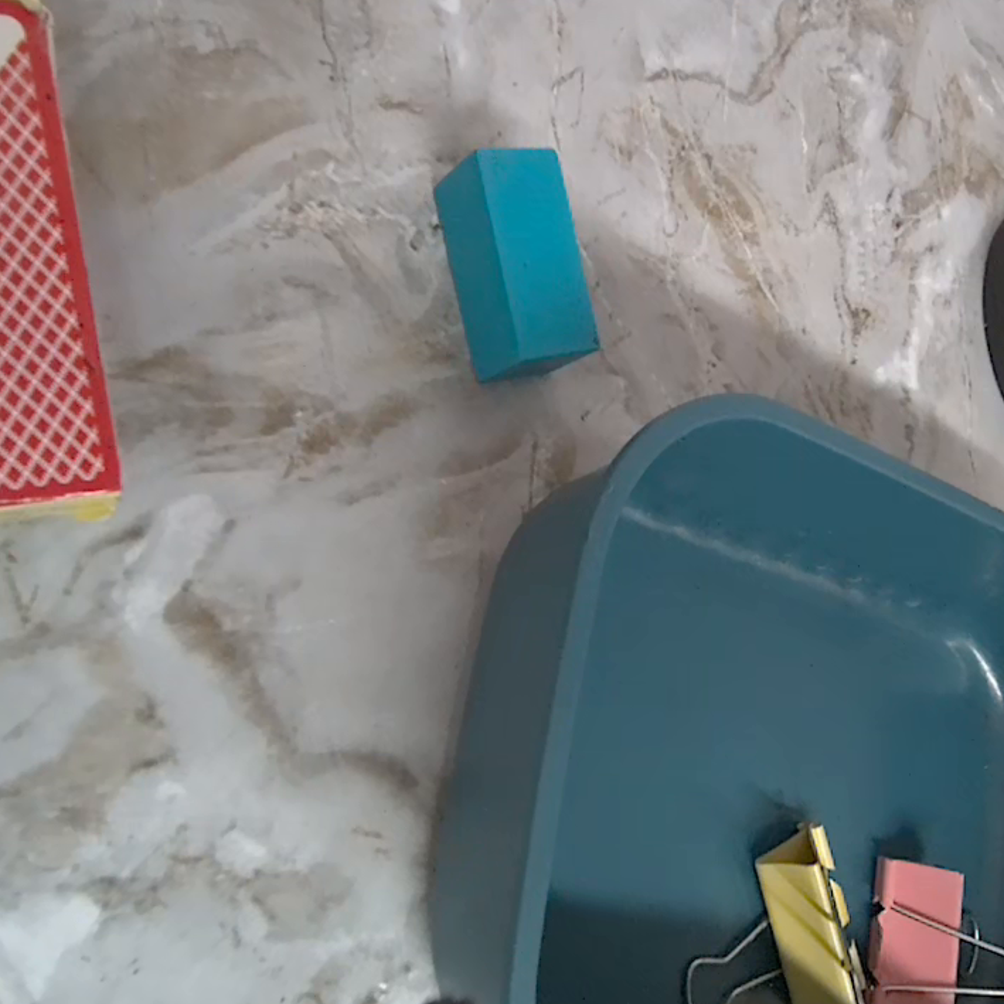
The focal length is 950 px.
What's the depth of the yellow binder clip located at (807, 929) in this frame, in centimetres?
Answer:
27.3
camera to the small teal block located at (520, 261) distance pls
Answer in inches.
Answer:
9.3
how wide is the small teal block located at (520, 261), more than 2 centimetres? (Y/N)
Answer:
Y
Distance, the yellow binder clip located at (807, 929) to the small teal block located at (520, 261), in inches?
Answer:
7.5
